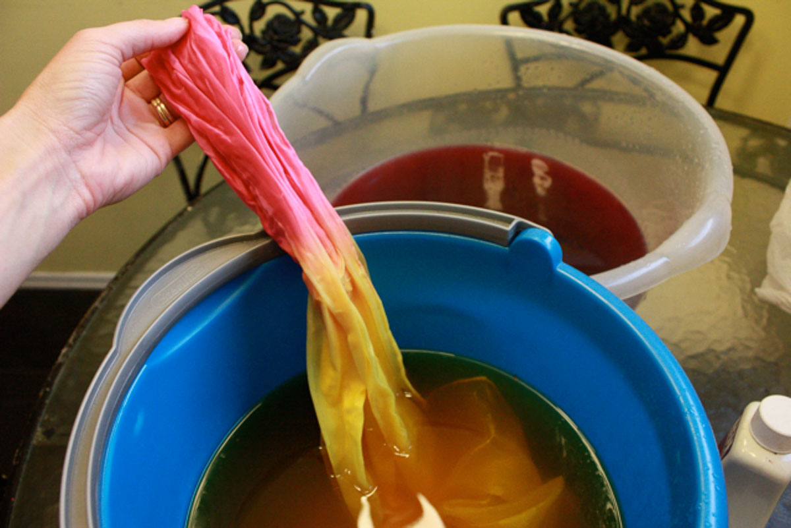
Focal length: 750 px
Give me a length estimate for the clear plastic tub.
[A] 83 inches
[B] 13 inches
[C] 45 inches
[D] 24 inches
B
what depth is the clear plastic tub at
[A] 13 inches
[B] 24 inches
B
